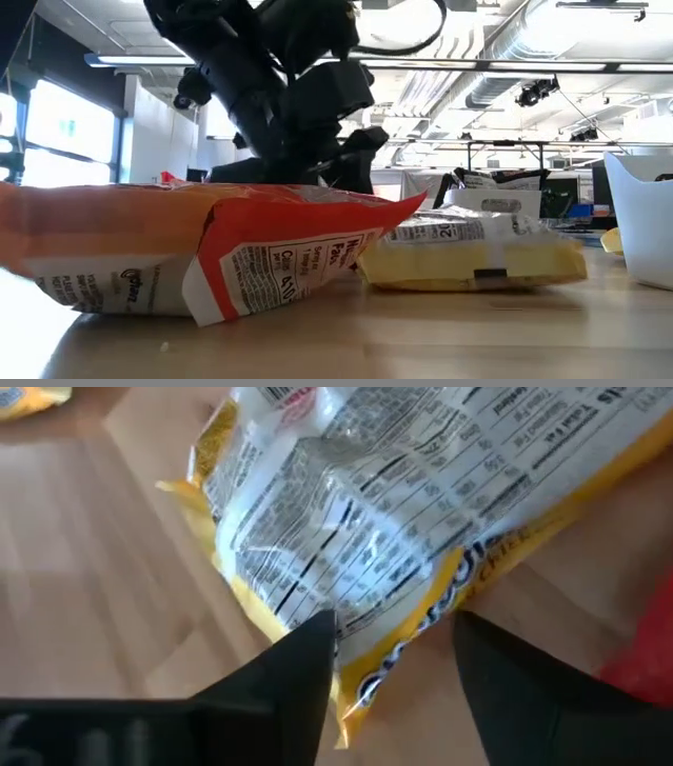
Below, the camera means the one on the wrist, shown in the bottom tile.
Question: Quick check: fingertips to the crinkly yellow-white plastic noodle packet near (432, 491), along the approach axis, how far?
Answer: Around 0.009 m forward.

